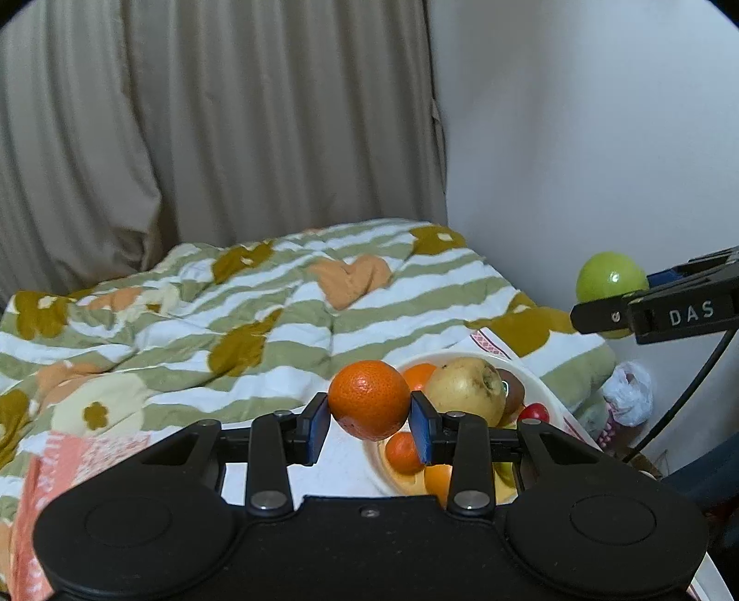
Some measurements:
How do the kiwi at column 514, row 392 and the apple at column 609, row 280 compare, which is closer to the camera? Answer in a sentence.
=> The apple is nearer.
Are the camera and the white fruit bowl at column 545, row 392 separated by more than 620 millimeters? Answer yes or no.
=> no
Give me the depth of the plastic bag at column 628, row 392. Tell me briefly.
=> Looks like 630 millimeters.
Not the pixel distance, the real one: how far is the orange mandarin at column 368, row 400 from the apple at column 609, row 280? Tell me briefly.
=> Somewhere around 151 millimeters.
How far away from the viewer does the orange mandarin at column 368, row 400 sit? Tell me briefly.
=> Somewhere near 134 millimeters.
